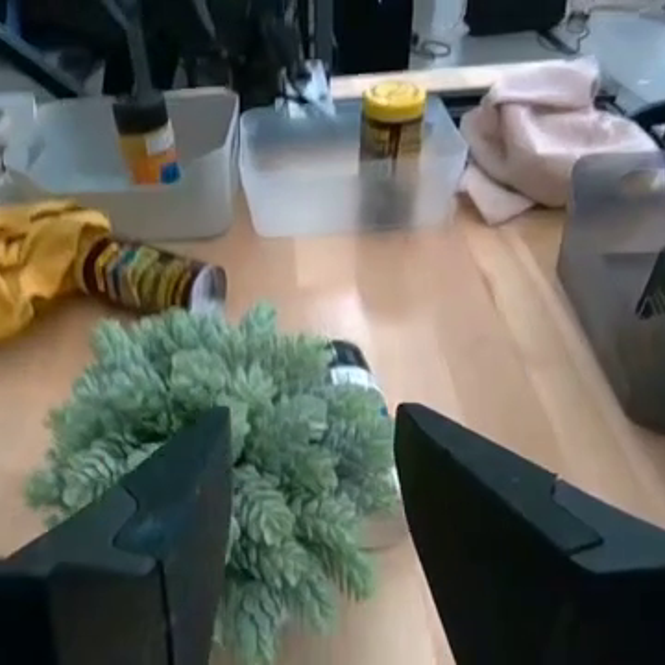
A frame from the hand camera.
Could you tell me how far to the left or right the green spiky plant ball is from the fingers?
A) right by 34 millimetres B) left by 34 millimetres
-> B
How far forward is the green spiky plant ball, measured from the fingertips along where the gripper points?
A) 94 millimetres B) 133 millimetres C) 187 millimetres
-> A
